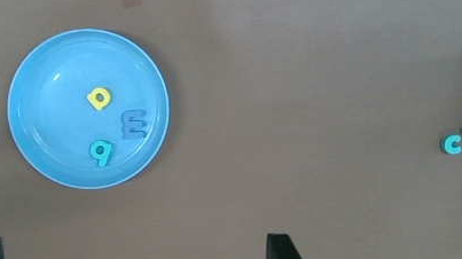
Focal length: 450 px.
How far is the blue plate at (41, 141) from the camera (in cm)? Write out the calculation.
Physical span: about 19.8 cm
Edge pixels: (7, 109), (169, 109)
Span in the image = 169 - 7 = 162 px
Distance from the camera = focal length * physical span / span in the image = 450 * 19.8 / 162 = 55.0 cm
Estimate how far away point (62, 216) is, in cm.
57.8
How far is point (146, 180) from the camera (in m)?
0.576
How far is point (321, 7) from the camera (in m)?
0.562
